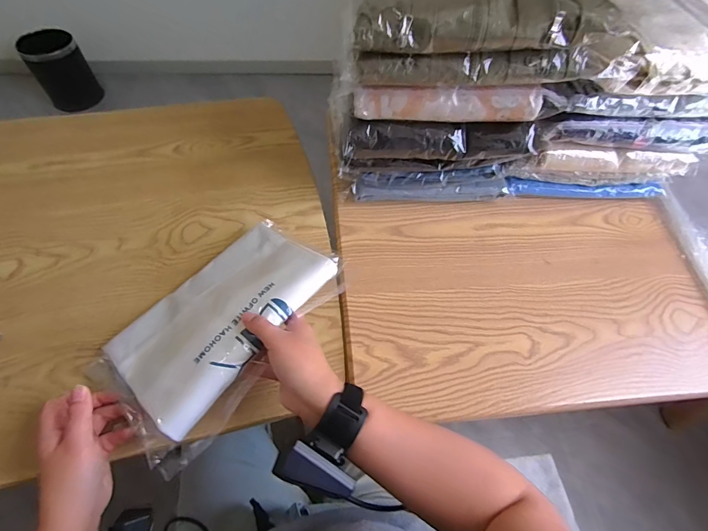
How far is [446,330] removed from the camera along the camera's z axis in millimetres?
479

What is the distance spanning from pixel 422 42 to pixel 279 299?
31.0 cm

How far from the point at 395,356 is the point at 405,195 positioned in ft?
0.84

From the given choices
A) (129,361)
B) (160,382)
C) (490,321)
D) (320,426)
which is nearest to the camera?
(320,426)

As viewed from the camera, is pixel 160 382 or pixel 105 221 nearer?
pixel 160 382

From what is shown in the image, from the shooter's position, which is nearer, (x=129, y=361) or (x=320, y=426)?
(x=320, y=426)

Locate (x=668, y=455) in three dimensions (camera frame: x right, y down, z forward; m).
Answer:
(1.000, 0.604, 1.158)

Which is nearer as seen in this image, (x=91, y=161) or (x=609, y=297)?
(x=609, y=297)

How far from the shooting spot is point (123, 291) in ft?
1.58

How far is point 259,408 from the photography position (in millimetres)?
420

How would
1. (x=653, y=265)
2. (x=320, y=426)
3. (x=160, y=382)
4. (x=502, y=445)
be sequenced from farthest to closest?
(x=502, y=445)
(x=653, y=265)
(x=160, y=382)
(x=320, y=426)

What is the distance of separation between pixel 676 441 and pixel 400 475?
52.93 inches

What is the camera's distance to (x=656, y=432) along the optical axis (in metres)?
1.18

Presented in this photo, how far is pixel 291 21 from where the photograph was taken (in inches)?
86.61

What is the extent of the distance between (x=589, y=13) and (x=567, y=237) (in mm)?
323

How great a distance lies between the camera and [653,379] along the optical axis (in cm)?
46.9

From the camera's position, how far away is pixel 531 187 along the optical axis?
0.60 meters

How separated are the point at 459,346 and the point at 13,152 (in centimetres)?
77.3

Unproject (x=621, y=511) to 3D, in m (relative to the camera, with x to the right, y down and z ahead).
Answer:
(0.769, 0.708, 1.047)

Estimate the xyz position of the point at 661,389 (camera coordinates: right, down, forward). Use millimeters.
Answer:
(391, 157, 463)

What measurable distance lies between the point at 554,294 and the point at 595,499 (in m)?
0.95

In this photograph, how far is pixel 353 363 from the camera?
0.45m

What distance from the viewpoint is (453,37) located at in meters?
0.38
